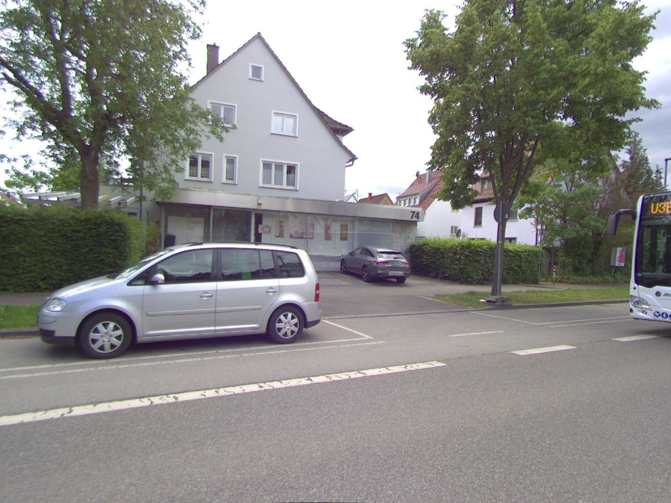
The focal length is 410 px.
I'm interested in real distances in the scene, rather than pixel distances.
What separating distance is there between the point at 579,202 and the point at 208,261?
68.4 feet

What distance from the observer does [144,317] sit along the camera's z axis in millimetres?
5747

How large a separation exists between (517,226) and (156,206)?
96.4ft

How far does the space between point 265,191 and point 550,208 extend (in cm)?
1690

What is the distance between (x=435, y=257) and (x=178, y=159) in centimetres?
1351

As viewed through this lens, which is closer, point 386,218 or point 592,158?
point 592,158

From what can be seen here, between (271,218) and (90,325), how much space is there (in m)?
15.2

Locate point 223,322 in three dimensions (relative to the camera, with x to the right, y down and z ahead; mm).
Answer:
(-1742, 1064, 6356)

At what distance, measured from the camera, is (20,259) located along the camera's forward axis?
421 inches

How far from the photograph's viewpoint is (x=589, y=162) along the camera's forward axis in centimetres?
1385

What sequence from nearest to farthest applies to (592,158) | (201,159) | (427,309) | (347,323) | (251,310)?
(251,310), (347,323), (427,309), (592,158), (201,159)

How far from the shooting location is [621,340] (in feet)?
25.7

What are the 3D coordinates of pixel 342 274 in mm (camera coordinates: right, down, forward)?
(318, 1012, 18580)

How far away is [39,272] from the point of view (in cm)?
1093

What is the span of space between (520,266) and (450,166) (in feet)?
27.5

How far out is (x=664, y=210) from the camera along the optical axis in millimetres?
9269

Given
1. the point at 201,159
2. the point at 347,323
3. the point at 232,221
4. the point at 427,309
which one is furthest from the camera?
the point at 201,159

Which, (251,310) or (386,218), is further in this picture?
(386,218)

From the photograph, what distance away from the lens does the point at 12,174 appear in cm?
2568

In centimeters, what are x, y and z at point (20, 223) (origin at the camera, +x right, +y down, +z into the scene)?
(-834, -71, 1067)

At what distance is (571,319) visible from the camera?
10.3 meters

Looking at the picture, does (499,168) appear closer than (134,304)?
No

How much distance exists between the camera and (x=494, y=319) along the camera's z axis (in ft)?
32.5
